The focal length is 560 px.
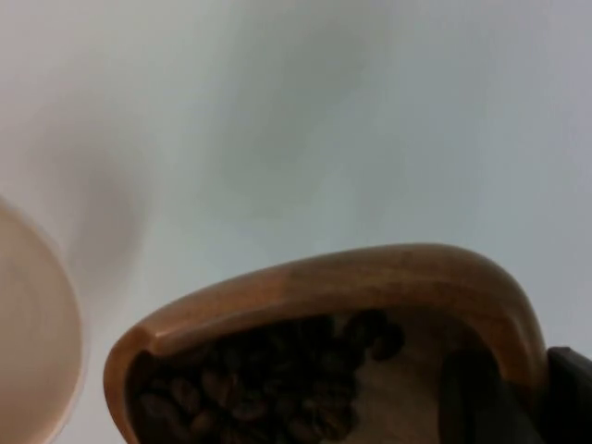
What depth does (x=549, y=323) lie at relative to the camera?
1.297ft

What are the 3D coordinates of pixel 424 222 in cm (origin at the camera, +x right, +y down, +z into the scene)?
(9.0, -1.1, 39.5)

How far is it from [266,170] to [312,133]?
41mm

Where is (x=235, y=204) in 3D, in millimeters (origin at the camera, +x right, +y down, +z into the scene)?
(-42, -23, 394)

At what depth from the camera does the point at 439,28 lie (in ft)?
1.30

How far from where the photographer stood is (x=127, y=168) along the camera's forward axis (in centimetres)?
39.4

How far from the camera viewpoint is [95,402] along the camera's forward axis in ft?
1.29

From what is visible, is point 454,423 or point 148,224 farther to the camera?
point 148,224

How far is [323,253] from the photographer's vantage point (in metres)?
0.39

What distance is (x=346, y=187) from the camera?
1.296 ft

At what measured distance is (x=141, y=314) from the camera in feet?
1.29

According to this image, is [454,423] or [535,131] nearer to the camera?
[454,423]

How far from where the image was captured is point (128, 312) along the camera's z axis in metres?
0.40

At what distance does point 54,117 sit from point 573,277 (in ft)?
1.24

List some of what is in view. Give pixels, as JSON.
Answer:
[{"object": "brown wooden cup", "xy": [370, 288]}]

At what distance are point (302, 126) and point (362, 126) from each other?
4.2 cm

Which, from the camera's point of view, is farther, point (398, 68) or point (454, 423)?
point (398, 68)

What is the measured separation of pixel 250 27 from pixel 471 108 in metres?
0.16
